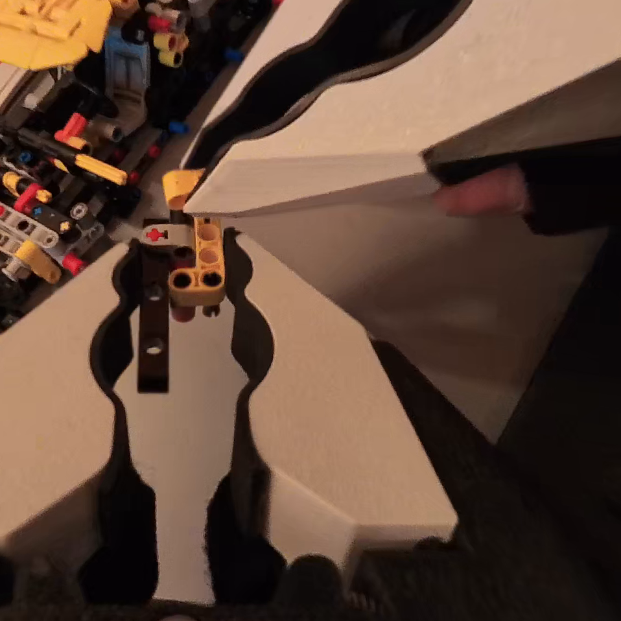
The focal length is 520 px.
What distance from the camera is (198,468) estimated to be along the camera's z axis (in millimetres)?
172

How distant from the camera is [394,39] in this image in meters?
0.129

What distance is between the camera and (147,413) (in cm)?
18.0

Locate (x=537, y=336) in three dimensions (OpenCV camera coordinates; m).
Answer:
(0.066, 0.007, 0.184)

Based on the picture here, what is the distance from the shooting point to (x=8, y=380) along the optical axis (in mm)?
77

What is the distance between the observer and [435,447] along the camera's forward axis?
0.269 feet

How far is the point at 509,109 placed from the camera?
0.307ft

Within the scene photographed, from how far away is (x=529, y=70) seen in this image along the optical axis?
0.093 metres

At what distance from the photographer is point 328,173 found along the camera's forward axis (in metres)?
0.110

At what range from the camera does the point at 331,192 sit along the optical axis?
11.2 cm
